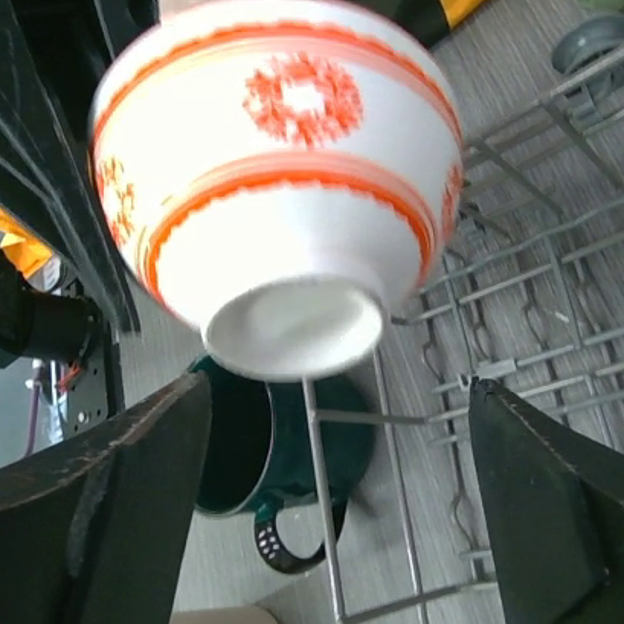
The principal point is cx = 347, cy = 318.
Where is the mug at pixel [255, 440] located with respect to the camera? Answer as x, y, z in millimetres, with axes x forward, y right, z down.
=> (378, -58, 77)
